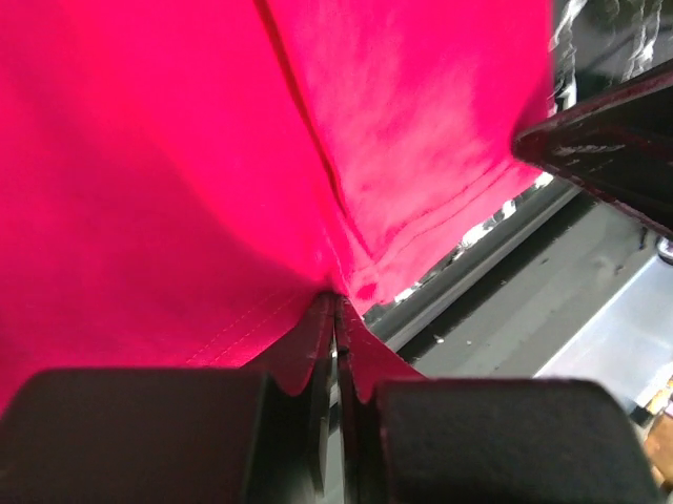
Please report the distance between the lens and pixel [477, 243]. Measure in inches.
8.1 inches
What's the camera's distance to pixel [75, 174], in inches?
3.8 inches
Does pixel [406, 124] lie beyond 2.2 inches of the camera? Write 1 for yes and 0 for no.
1
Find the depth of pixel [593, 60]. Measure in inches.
7.5 inches
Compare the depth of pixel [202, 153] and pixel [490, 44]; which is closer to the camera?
pixel [202, 153]
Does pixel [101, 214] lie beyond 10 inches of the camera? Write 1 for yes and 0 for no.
0
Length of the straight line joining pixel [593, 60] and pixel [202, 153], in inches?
7.4 inches
